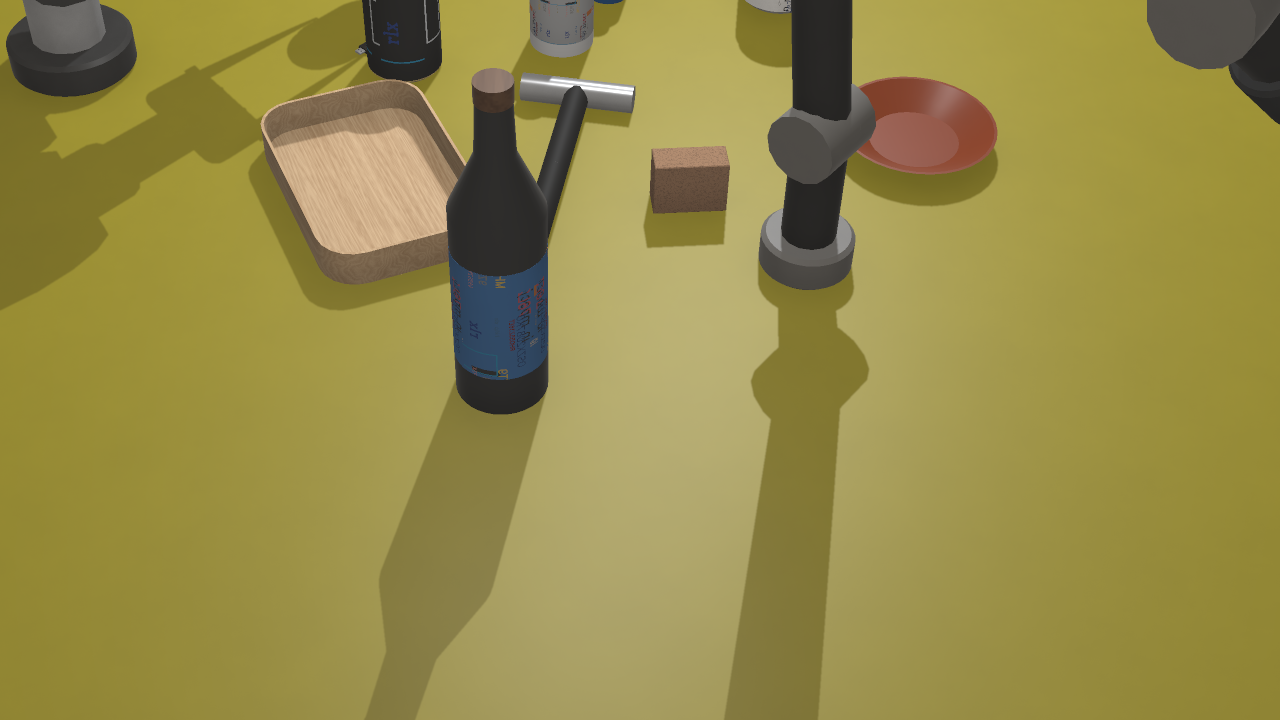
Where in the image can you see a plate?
(926,126)

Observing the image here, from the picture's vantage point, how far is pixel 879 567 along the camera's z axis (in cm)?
132.2

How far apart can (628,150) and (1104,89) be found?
494 millimetres

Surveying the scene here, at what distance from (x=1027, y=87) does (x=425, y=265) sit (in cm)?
64.9

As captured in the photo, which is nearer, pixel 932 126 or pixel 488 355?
pixel 488 355

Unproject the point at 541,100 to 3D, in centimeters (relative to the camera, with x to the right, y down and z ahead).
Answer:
(-9.6, -25.3, 171.2)

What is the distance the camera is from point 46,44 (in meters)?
1.690

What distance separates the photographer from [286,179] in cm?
157.0

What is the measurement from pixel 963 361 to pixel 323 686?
1.969 ft

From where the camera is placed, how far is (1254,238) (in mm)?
1611

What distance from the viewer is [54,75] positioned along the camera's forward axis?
1.682m

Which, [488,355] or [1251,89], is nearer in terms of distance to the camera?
[1251,89]

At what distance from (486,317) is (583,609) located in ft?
0.775

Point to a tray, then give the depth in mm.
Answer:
[365,178], 1626 mm

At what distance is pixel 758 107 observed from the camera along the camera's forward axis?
5.673ft

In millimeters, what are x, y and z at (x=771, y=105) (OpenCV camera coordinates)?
(130, -251, 1732)

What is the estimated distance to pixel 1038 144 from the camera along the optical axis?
1701mm

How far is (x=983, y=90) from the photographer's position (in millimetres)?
1762

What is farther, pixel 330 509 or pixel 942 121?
pixel 942 121
